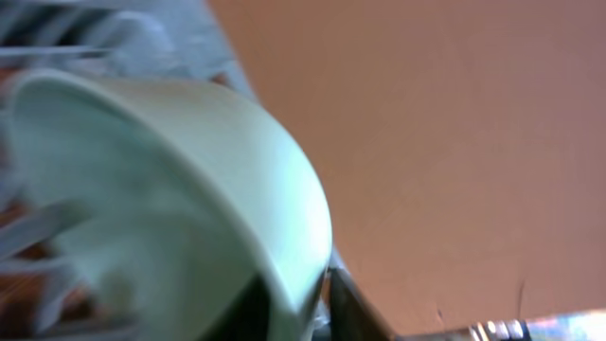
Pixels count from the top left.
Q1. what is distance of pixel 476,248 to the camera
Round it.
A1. Around 17 in

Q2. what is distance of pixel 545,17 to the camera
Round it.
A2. Around 12 in

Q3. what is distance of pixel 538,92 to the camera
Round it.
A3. Around 13 in

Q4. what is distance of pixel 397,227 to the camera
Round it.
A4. Around 17 in

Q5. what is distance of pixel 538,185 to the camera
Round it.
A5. Around 14 in

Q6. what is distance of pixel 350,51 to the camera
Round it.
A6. Around 14 in

